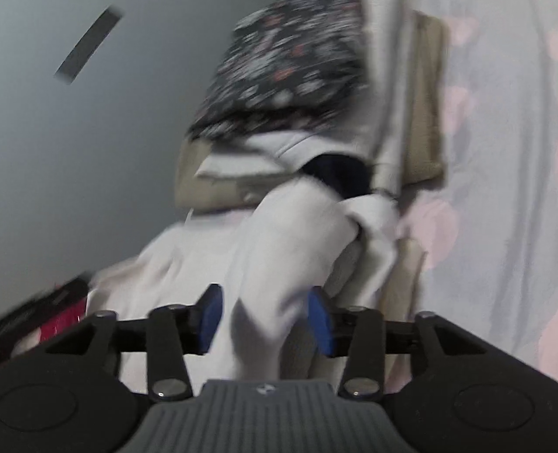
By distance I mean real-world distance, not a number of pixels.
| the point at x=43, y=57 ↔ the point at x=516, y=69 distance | 1.592 m |
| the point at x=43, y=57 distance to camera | 1.006 m |
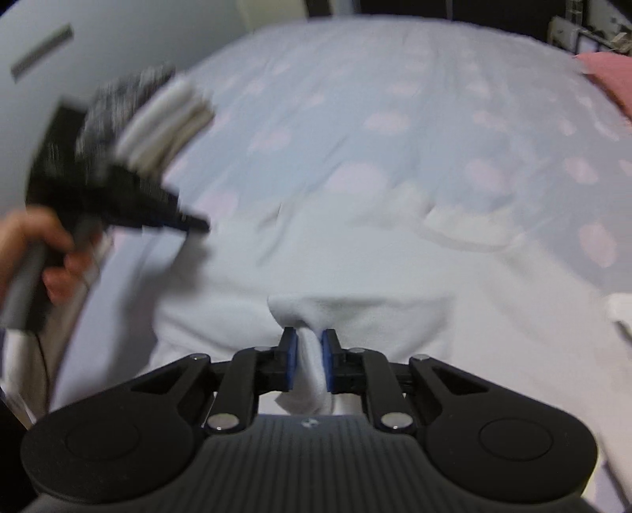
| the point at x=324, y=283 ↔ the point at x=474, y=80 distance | 0.703 m |
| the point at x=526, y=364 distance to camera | 0.214 m |
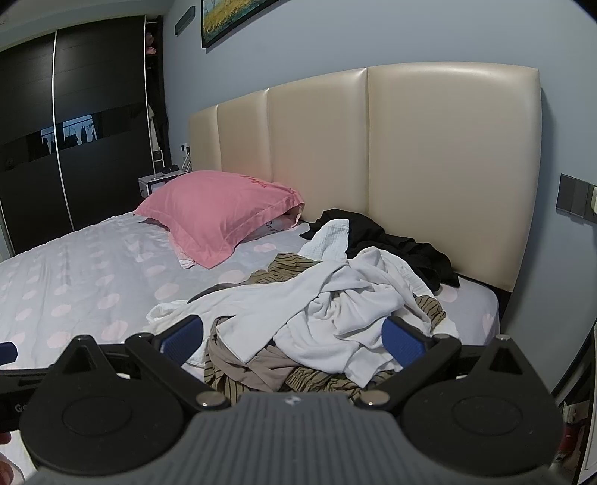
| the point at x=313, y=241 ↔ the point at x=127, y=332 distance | 0.542 m |
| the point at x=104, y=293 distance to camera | 0.671 m |
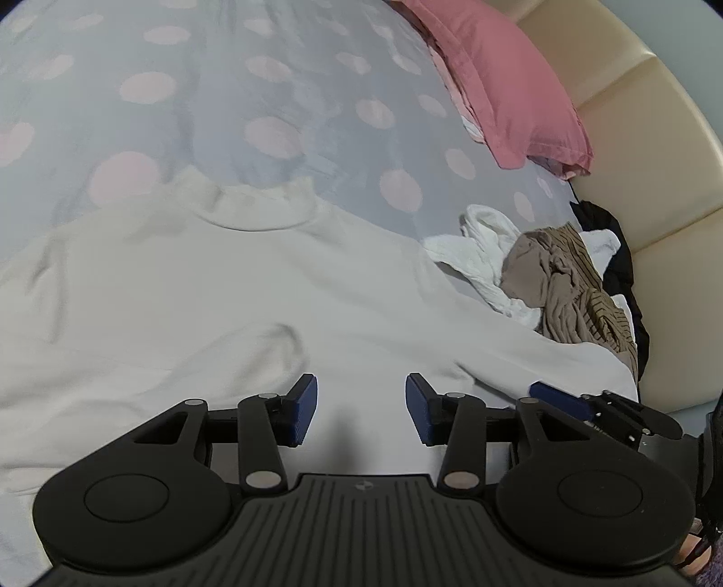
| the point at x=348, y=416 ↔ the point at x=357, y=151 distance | 0.324 m |
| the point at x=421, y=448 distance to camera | 0.314 m |
